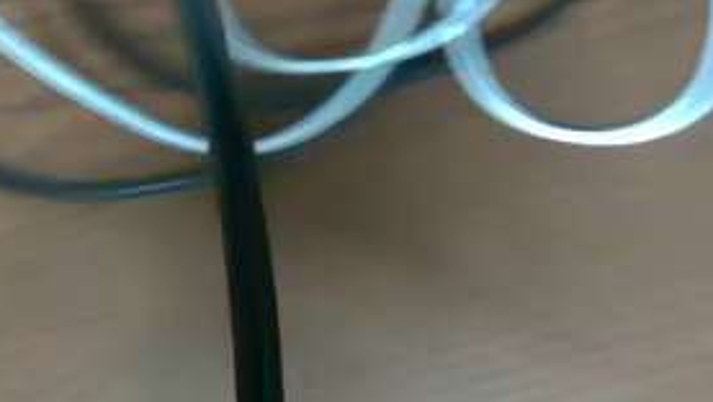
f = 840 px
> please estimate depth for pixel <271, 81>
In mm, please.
238 mm
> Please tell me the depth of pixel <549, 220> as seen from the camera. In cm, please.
23.1 cm
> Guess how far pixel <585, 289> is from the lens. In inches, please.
9.0 in
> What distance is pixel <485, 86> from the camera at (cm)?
23.8 cm
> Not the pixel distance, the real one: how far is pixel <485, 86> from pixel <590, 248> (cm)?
5.2 cm
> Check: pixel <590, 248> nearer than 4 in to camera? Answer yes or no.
no
